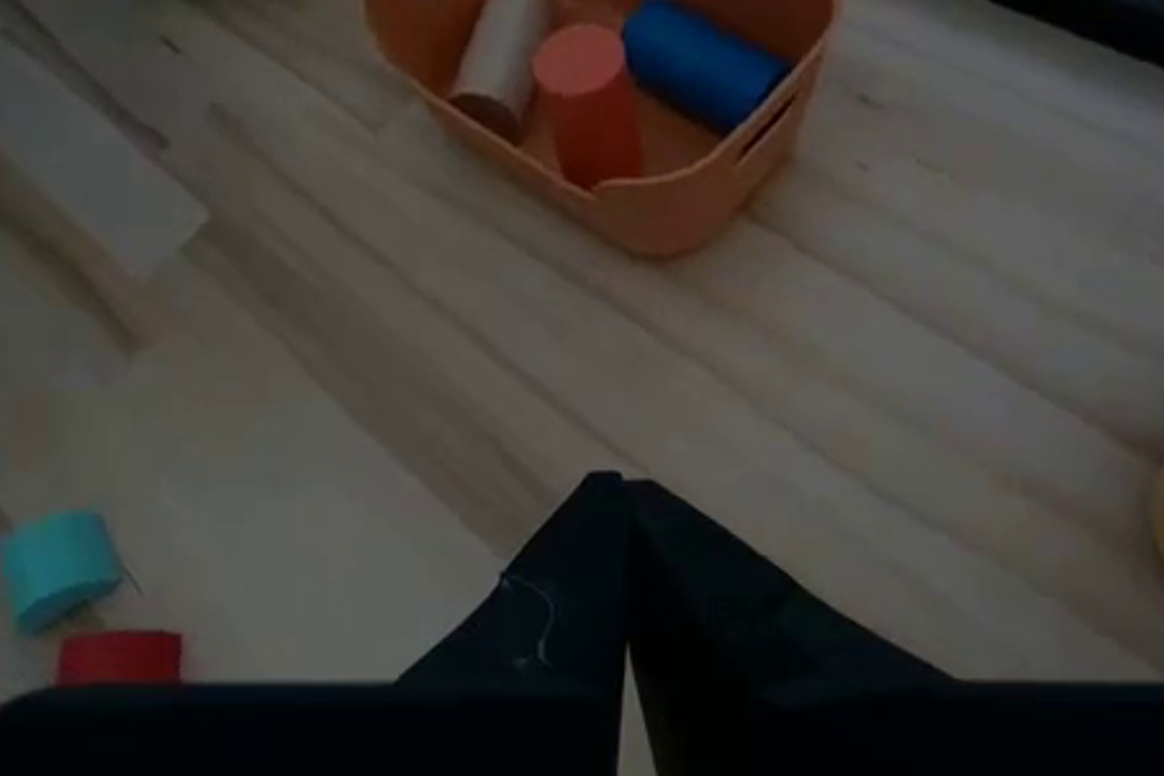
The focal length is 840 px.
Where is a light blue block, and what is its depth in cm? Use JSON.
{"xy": [60, 564], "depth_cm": 27.8}
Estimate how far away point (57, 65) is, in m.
0.415
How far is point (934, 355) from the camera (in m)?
0.265
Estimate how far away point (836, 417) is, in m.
0.263
